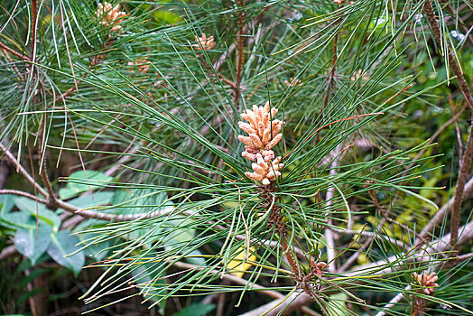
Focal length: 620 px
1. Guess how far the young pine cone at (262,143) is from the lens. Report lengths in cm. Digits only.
38.9
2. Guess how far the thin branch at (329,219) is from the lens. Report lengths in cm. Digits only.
58.1
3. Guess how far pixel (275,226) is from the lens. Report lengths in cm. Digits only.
38.6
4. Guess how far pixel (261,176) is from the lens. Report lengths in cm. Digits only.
37.5
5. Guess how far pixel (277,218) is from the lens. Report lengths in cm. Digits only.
38.5
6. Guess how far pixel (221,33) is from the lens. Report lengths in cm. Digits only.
52.7
